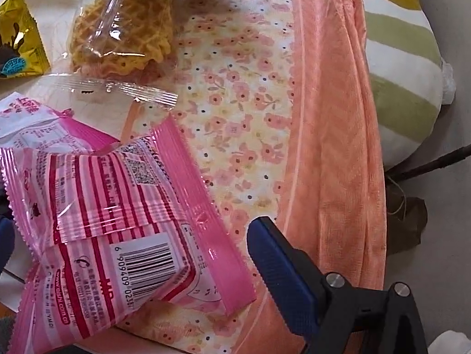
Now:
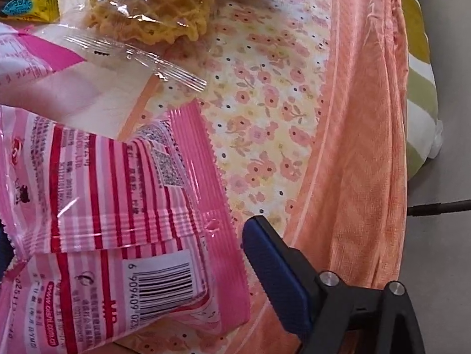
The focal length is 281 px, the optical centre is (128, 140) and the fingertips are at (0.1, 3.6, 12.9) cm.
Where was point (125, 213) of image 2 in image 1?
[106, 207]
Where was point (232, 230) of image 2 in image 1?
[218, 217]
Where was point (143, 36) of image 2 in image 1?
[117, 69]
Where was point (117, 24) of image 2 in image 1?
[94, 64]
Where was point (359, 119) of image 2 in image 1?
[329, 92]
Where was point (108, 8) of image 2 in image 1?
[83, 53]
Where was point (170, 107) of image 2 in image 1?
[153, 123]
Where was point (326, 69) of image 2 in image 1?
[293, 50]
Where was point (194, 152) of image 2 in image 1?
[177, 157]
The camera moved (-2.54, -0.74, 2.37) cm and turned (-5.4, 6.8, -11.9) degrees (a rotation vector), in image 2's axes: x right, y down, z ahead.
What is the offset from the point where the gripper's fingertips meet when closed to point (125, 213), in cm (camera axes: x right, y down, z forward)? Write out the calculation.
In image 1: (106, 207)
Lens distortion: small
Corrected for the turn = (106, 207) rotated by (5.4, -6.8, 11.9) degrees = (62, 171)
Disparity in x = 62 - 125 = -63 px
Pixels from centre = 62 - 128 = -66 px
Depth = (focal length * move right - pixels from centre * move ahead) / disparity = (281 * (-2.54) - (-66) * 2.37) / (-63) = (-713.74 - (-156.42)) / (-63) = -557.32 / (-63) = 8.8 cm
Right of the camera = (x - centre x) * depth / focal length = (125 - 128) * 8.8 / 281 = -0.1 cm
Down from the camera = (y - centre y) * depth / focal length = (213 - 140) * 8.8 / 281 = 2.3 cm
Offset = (right, down, depth) - fingertips = (-0.1, 2.3, 8.8) - (0.1, 3.6, 12.9) = (-0.2, -1.3, -4.1) cm
Is that point where the fingertips would close? no
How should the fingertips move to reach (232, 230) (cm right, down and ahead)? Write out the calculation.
In image 1: (218, 217)
Lens distortion: large, but it has little effect on this depth
Corrected for the turn = (218, 217) rotated by (5.4, -6.8, 11.9) degrees = (167, 200)
Disparity in x = 167 - 232 = -65 px
Pixels from centre = 167 - 128 = 39 px
Depth = (focal length * move right - pixels from centre * move ahead) / disparity = (281 * (-2.54) - 39 * 2.37) / (-65) = (-713.74 - 92.43) / (-65) = -806.17 / (-65) = 12.4 cm
Right of the camera ~ 5.0 cm
Down from the camera ~ 4.3 cm
Offset = (right, down, depth) - fingertips = (5.0, 4.3, 12.4) - (0.1, 3.6, 12.9) = (4.9, 0.7, -0.5) cm
Is that point where the fingertips would close? maybe
